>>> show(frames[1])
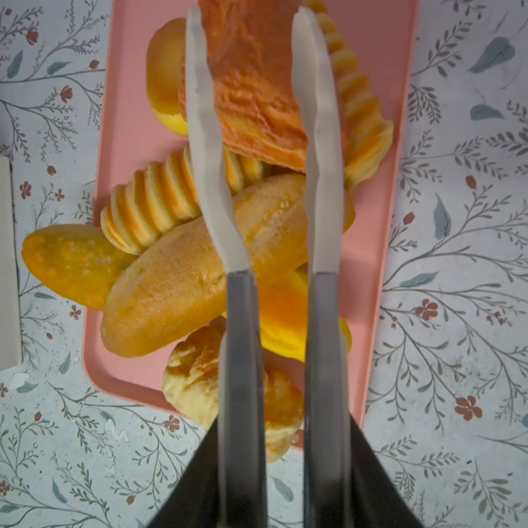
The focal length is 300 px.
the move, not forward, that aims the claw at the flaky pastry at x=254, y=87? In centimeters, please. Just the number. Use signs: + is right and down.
[-1.5, -9.3]
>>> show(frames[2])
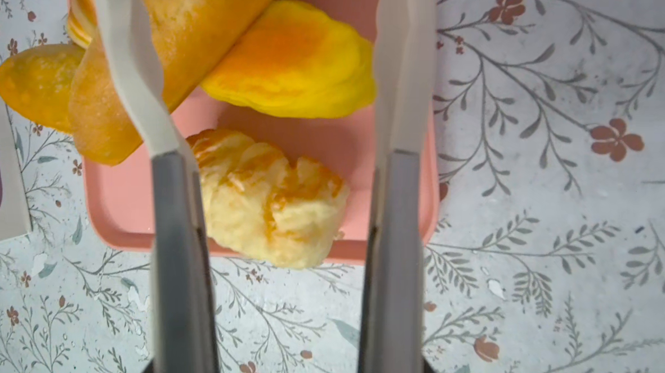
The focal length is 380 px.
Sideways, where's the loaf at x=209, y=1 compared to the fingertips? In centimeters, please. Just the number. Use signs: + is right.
-3.4
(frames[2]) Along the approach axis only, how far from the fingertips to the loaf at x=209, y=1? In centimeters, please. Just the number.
12.0
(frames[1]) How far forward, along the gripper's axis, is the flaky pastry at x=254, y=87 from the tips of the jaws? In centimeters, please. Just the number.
12.5
